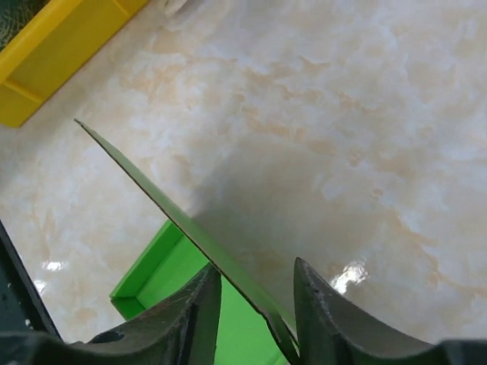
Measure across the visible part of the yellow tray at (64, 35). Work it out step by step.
Physical size ≈ 5.9 cm
Opposite edges: (28, 22), (75, 70)
Apparent size = √((75 - 28)² + (70 - 22)²) = 67 px
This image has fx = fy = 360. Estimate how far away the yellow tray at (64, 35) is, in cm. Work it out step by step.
Distance from the camera = focal length · physical size / apparent size = 360 · 5.9 / 67 = 31.7 cm
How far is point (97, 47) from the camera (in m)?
0.35
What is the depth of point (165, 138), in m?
0.30
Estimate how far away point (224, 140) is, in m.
0.28
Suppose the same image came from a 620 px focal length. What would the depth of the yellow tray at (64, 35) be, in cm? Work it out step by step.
Distance from the camera = focal length · physical size / apparent size = 620 · 5.9 / 67 = 54.6 cm
